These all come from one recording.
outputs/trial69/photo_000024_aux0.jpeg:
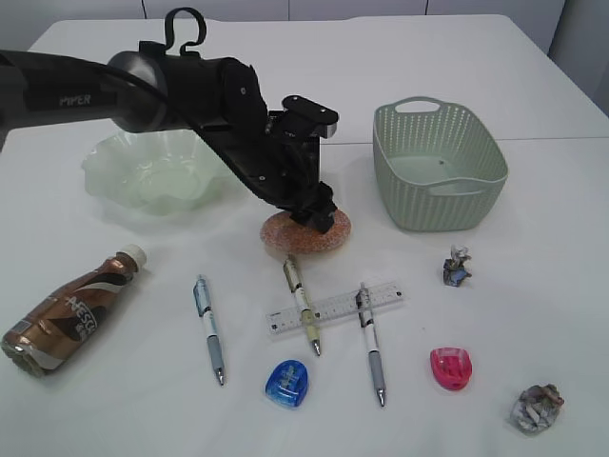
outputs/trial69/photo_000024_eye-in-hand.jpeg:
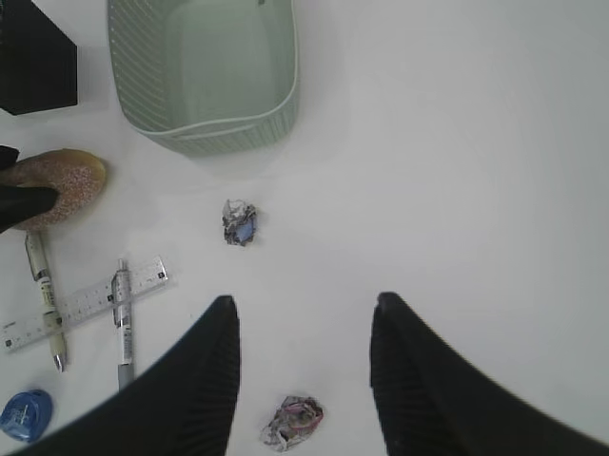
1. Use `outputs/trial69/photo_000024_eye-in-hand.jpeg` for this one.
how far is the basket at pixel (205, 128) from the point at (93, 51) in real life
Roughly 22.5 centimetres
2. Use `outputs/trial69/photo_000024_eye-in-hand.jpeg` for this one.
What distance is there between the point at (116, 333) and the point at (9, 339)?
Roughly 10.1 centimetres
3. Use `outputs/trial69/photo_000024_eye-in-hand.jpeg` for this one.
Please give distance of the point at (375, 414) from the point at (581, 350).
Roughly 17.7 centimetres
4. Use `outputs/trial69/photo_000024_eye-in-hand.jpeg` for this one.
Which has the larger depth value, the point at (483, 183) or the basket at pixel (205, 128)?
The point at (483, 183)
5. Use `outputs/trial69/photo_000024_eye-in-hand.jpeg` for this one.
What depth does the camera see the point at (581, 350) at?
Roughly 38.8 centimetres
